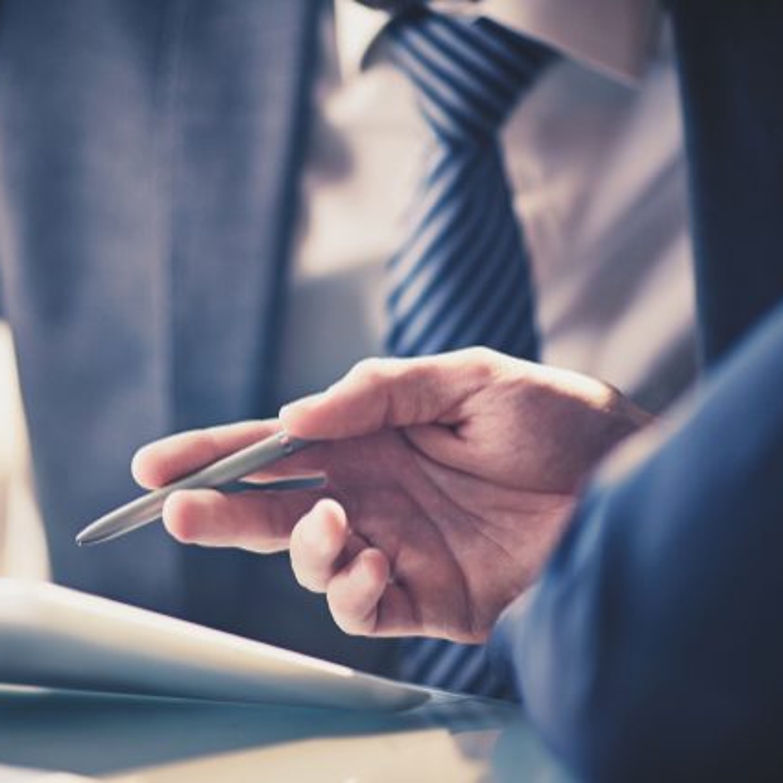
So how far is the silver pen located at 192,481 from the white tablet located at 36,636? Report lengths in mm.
about 99 mm

